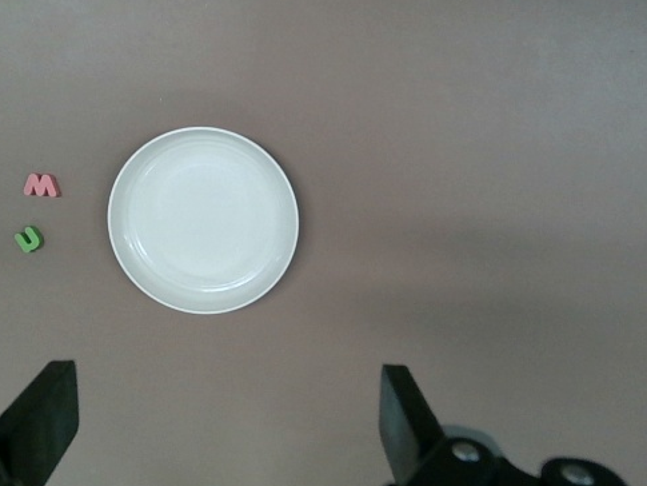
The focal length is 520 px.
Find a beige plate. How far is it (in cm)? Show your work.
Position in the image: (203, 219)
Opposite edges: (107, 220), (299, 220)
Size in the image = 299 - 107 = 192 px
Actual size ≈ 20.1 cm
Depth = focal length · actual size / size in the image = 520 · 20.1 / 192 = 54.4 cm
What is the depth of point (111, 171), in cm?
55.5
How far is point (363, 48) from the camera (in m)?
0.52
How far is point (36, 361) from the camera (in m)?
0.60
